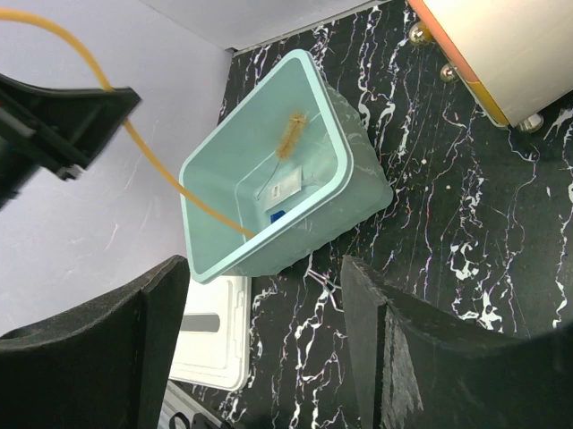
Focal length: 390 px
**Is the surface at (381, 118) less than 1000 mm from the camera?
A: No
B: Yes**
B

**Does the surface at (94, 357) lie beyond 150 mm of the camera?
A: No
B: Yes**
A

**If I'm looking through this camera, how far away is the surface at (285, 138)?
A: 1000 mm
B: 596 mm**
B

**Distance, the surface at (231, 272) to the surface at (285, 138)?
A: 217 mm
B: 432 mm**
A

**Does the gap between the lens and the surface at (187, 71) exceed 440 mm?
A: Yes
B: No**
A

**Quick one: depth of the surface at (238, 209)?
A: 1089 mm
B: 671 mm**
B

**Distance of the surface at (231, 272) from the lens?
A: 1619 mm
B: 535 mm
C: 931 mm**
B

